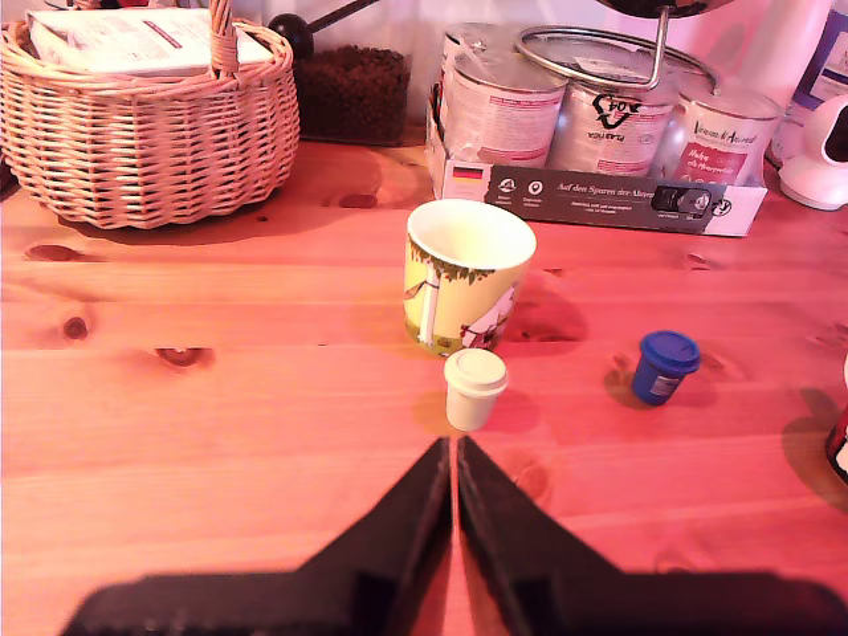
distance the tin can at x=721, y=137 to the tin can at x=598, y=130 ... 10.8 centimetres.
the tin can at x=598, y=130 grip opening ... 8.7 centimetres.
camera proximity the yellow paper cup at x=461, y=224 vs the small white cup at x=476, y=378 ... The small white cup.
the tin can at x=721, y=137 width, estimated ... 8.6 centimetres.
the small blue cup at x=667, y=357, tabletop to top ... 4.3 centimetres.
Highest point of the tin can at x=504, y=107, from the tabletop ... 11.4 centimetres.
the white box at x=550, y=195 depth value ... 54.7 centimetres.
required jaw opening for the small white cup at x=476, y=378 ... 3.0 centimetres.
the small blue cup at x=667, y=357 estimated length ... 4.8 centimetres.
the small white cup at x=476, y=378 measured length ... 4.8 centimetres.
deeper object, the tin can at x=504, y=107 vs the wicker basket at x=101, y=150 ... The tin can.
